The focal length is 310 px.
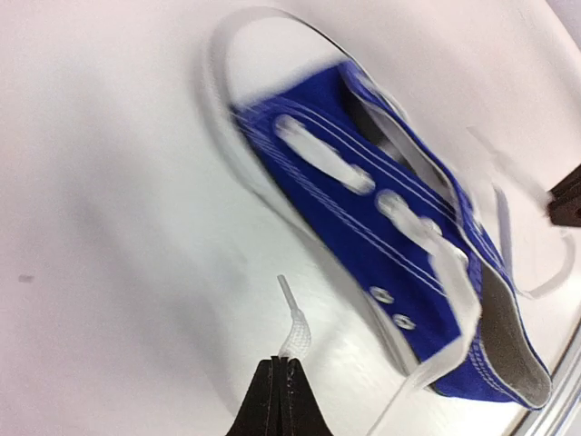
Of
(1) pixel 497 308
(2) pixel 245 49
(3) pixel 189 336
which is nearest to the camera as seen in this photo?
(1) pixel 497 308

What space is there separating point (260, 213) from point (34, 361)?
166mm

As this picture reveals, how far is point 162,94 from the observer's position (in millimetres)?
164

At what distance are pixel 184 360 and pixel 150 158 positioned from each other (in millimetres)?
111

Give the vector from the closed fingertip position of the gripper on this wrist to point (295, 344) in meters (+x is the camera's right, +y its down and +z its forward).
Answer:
(0.007, 0.020, 0.065)

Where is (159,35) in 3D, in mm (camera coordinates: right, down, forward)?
(-80, -115, 168)

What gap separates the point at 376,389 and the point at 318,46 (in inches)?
8.81

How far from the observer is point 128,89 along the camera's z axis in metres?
0.16

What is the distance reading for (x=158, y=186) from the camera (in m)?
0.16

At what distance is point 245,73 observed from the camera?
6.88 inches

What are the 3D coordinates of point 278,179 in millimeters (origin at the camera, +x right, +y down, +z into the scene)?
(-2, -15, 144)

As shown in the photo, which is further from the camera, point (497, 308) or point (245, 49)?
point (245, 49)

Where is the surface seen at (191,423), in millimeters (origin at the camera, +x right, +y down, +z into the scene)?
(-52, 119, 141)

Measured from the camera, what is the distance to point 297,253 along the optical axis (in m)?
0.17

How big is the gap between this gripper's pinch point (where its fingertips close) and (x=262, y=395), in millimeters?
25

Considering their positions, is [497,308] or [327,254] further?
[327,254]

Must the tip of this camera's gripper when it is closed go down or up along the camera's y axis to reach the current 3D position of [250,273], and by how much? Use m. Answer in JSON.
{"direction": "up", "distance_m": 0.020}

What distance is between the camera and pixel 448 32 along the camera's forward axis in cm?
21.8

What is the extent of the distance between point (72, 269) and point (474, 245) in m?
0.20

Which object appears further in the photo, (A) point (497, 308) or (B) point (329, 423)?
(B) point (329, 423)

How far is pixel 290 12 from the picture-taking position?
0.19m

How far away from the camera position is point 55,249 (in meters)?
0.14

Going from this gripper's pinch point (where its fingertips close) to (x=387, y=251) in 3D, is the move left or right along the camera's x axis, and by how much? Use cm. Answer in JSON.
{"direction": "right", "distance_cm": 4.5}

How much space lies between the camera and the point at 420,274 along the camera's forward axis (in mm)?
124

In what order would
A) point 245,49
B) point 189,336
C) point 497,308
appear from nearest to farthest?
point 497,308, point 189,336, point 245,49

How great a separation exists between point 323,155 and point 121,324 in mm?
134

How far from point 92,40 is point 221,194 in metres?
0.14
